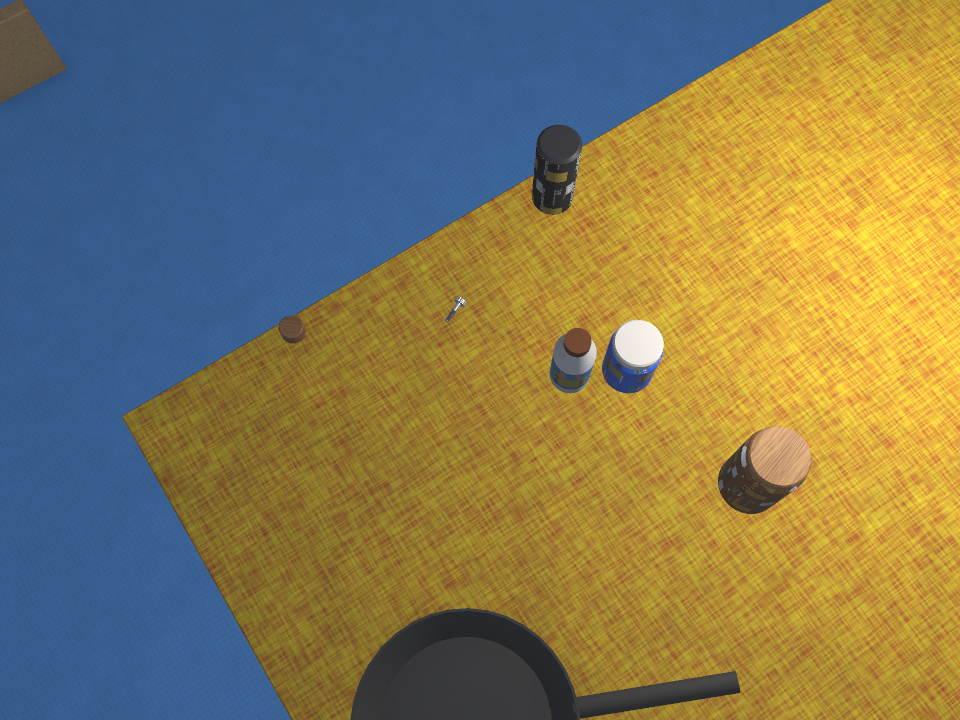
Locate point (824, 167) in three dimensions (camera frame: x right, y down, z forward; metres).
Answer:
(0.447, -0.250, 1.325)

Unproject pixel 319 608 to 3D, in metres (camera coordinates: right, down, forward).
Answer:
(-0.180, 0.278, 1.144)

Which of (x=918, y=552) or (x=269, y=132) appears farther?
(x=269, y=132)

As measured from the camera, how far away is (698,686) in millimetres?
1051

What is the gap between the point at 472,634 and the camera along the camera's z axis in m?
1.13

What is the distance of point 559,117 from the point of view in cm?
235.0

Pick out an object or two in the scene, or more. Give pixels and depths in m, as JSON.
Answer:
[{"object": "can", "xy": [556, 169], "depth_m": 1.192}, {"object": "bottle", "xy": [572, 361], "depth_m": 1.138}]

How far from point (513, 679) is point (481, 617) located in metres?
0.08

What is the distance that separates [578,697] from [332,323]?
52.3 cm

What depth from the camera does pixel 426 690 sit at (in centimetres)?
111.2

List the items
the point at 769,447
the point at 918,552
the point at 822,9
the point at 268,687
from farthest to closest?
the point at 268,687 → the point at 822,9 → the point at 918,552 → the point at 769,447

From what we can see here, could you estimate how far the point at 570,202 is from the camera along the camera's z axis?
1.29 m

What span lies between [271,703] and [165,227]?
104.2 cm

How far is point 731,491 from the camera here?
44.85 inches

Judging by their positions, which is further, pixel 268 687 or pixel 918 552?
pixel 268 687

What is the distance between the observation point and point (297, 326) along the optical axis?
1232mm

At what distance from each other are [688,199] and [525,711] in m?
0.66

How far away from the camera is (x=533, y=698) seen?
1.11 meters
